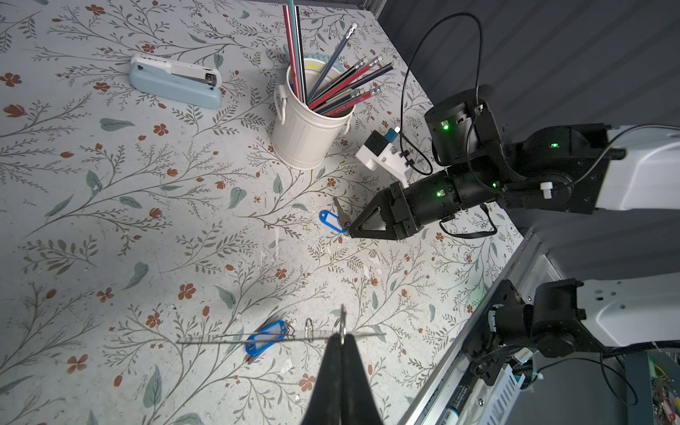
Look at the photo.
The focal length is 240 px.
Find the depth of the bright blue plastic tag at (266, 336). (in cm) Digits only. 28
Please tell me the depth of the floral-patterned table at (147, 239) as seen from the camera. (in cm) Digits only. 27
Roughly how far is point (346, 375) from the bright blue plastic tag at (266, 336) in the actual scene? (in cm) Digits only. 24
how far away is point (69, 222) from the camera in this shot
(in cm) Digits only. 24
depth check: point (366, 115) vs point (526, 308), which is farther point (366, 115)
